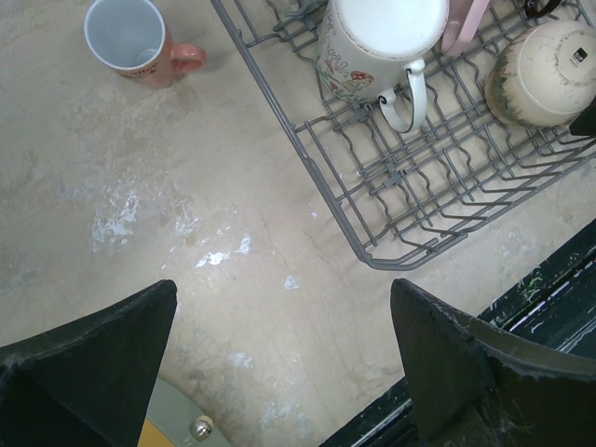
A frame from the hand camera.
Q1. From this camera angle, which side of the tan cup should you avoid searching to find the cream mug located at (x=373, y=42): right or left?
A1. Left

Q2. Which side of the image has the tan cup in it, right or left?
A2. Left

